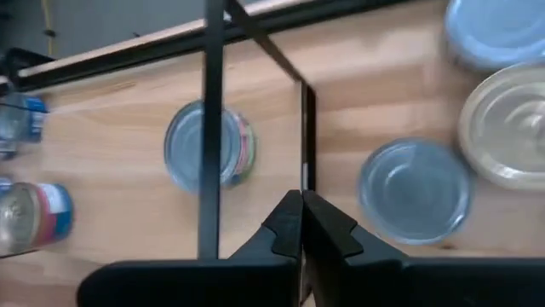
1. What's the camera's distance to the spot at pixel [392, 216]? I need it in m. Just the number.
0.232
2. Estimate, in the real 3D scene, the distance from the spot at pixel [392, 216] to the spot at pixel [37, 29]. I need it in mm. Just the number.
2884
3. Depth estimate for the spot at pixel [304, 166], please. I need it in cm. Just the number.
29.3
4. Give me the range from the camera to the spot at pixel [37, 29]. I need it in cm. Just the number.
210.9
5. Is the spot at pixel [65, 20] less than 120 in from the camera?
Yes.
